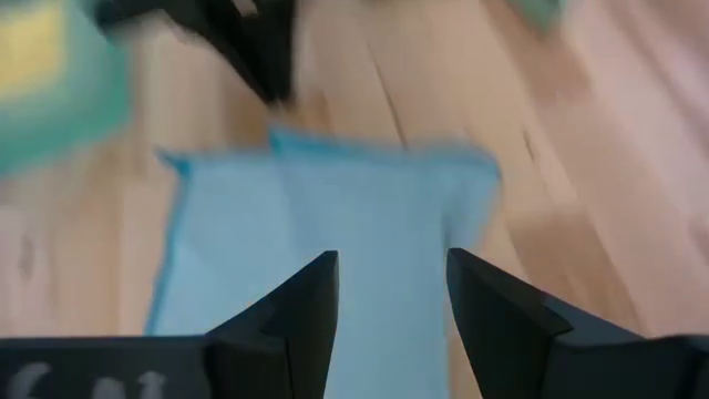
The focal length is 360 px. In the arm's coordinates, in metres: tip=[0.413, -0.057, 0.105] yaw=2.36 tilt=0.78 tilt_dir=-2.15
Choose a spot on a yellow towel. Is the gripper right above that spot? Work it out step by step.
Yellow towel: at (33, 50)
Where the gripper would land: (413, 309)
Offset right in the picture ≈ -0.358 m
Offset up in the picture ≈ 0.255 m
Picture right, in the arm's axes = (cos(yaw), sin(yaw)) = (cos(2.36), sin(2.36)) = (-0.710, 0.704)
Picture up, in the arm's axes = (-sin(yaw), cos(yaw)) = (-0.704, -0.710)
Move = offset right * picture right + offset up * picture up = -0.358 * (-0.710, 0.704) + 0.255 * (-0.704, -0.710) = (0.075, -0.433) m
New position = tip + move = (0.413, -0.057) + (0.075, -0.433) = (0.488, -0.490) m
Distance to move = sqrt(0.075^2 + (-0.433)^2) = 0.439 m
Lined up (within 0.02 m)? 0.439 >= 0.02, so no
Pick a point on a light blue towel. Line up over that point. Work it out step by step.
Light blue towel: at (384, 205)
Where the gripper would land: (413, 309)
Offset right in the picture ≈ -0.014 m
Offset up in the picture ≈ 0.064 m
Picture right, in the arm's axes = (cos(yaw), sin(yaw)) = (cos(2.36), sin(2.36)) = (-0.710, 0.704)
Picture up, in the arm's axes = (-sin(yaw), cos(yaw)) = (-0.704, -0.710)
Move = offset right * picture right + offset up * picture up = -0.014 * (-0.710, 0.704) + 0.064 * (-0.704, -0.710) = (-0.035, -0.055) m
New position = tip + move = (0.413, -0.057) + (-0.035, -0.055) = (0.378, -0.112) m
Distance to move = sqrt((-0.035)^2 + (-0.055)^2) = 0.065 m
Lined up before the move (within 0.02 m)? 0.065 >= 0.02, so no
